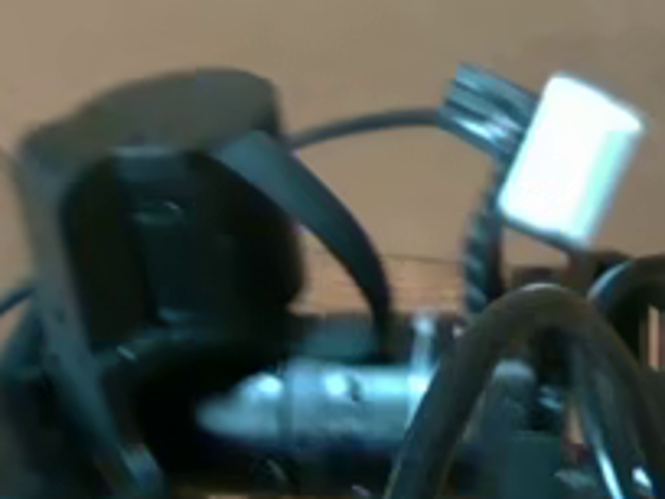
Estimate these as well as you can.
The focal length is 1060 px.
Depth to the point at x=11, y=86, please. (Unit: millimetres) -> 903
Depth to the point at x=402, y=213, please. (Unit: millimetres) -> 762
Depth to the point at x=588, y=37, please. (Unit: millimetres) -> 519
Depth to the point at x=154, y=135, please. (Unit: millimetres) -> 265
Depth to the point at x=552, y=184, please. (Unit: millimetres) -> 265
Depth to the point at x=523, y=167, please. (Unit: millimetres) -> 267
